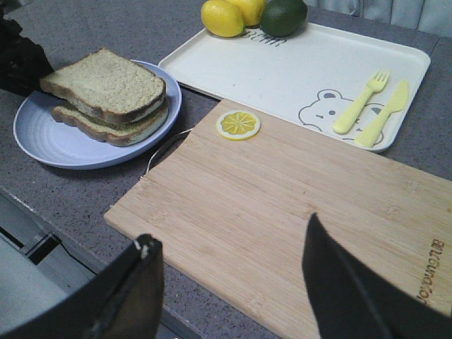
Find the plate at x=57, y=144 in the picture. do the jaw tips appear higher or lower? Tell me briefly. The jaw tips are lower in the picture.
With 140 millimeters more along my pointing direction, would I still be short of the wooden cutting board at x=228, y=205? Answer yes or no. Yes.
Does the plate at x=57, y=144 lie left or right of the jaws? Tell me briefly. Hmm, left.
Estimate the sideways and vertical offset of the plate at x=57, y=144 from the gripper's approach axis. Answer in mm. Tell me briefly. The gripper should go 230 millimeters left and 74 millimeters down.
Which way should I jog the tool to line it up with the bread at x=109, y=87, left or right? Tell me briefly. Should be left.
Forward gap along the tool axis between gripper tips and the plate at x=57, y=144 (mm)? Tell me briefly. Something like 351 millimeters.
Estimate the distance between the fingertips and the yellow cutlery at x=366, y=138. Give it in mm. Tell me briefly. Looks like 383 millimeters.
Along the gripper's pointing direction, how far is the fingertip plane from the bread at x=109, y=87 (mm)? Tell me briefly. I'd say 369 millimeters.
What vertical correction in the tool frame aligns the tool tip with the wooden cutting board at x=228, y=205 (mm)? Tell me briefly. Move the gripper 107 millimeters down.
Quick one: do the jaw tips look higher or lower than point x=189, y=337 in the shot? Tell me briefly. The jaw tips are higher in the shot.
